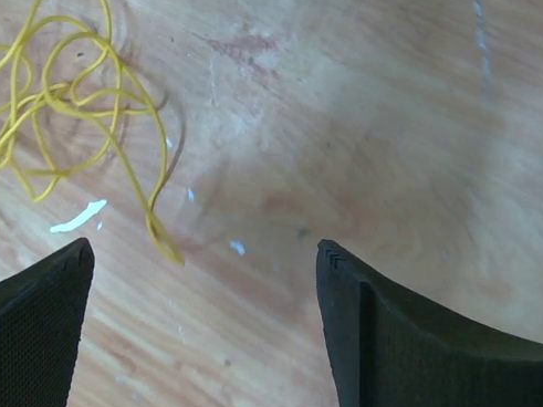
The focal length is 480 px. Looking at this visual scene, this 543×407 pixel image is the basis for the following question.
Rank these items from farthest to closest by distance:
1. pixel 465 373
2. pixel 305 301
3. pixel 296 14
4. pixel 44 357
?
pixel 305 301, pixel 296 14, pixel 44 357, pixel 465 373

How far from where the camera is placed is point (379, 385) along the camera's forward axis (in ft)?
0.31

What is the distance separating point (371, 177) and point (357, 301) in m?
0.06

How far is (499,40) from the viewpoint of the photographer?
13.7cm

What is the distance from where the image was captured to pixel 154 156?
0.18 m

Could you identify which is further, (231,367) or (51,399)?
(231,367)

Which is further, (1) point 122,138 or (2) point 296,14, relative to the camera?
(1) point 122,138

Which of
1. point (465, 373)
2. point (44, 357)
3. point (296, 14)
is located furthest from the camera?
point (296, 14)

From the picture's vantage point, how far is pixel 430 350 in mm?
72

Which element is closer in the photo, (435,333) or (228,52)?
(435,333)

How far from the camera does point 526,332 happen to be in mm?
158

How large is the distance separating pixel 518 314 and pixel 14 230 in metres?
0.20

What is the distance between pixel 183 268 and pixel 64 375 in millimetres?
74

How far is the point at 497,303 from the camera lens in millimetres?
158

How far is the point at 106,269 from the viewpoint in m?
0.20

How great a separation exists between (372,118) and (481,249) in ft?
0.17

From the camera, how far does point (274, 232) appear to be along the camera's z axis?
17.2 cm

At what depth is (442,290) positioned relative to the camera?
162 millimetres

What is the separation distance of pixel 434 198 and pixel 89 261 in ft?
0.36

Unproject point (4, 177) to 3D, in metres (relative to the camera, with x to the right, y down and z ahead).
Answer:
(-0.119, -0.011, 0.200)

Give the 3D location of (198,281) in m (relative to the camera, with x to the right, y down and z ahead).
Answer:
(-0.029, 0.031, 0.187)

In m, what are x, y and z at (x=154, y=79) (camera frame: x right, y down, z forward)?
(-0.043, -0.045, 0.168)

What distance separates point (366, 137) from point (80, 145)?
0.364ft
